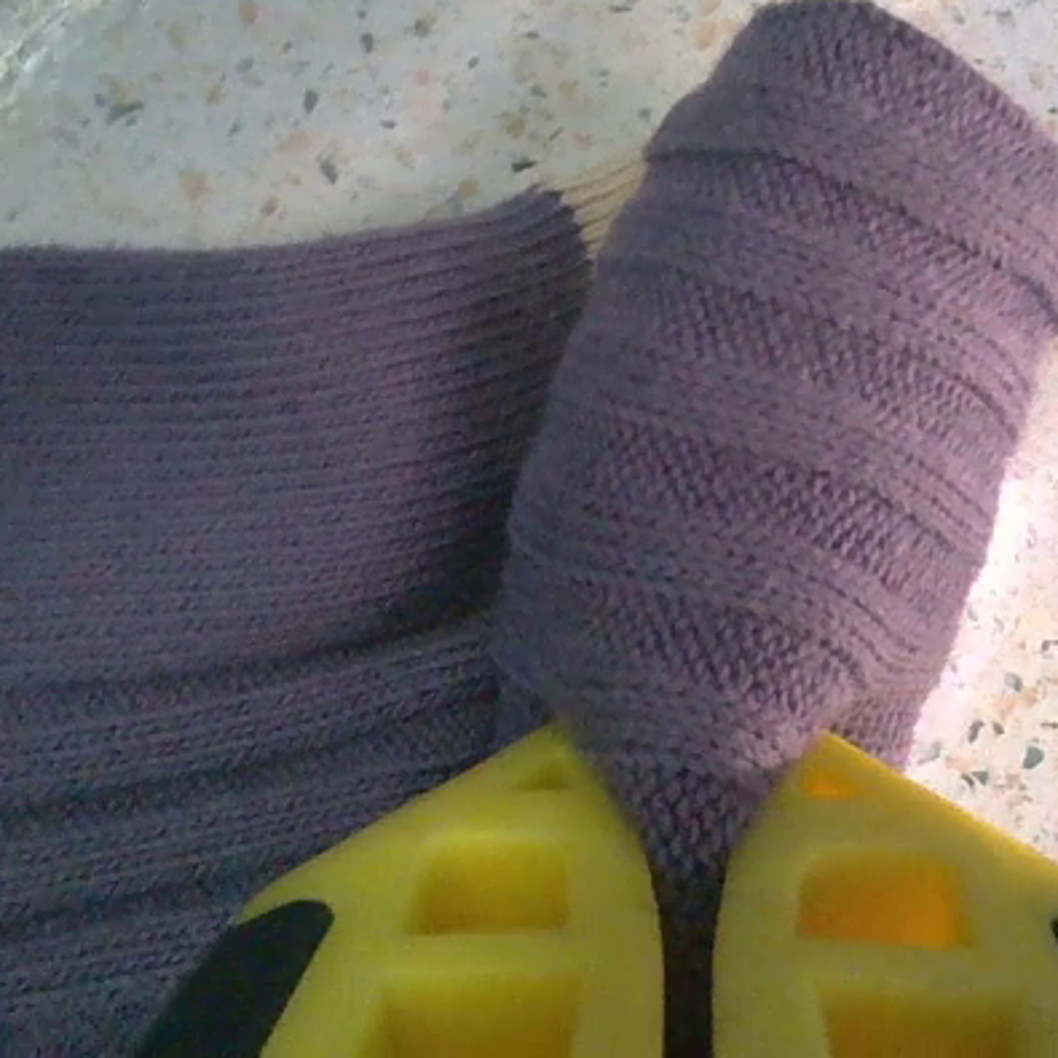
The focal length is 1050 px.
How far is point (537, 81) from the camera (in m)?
0.127
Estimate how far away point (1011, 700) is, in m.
0.132
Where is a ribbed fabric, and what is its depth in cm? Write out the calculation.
Pixel: (753, 510)
Edges: (638, 823), (928, 37)
Apparent span = √((928 − 638)² + (823 − 37)²) = 838 px
Actual span ≈ 6.5 cm
Depth = focal length × actual span / apparent span = 1050 × 6.5 / 838 = 8.1 cm
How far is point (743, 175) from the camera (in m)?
0.083
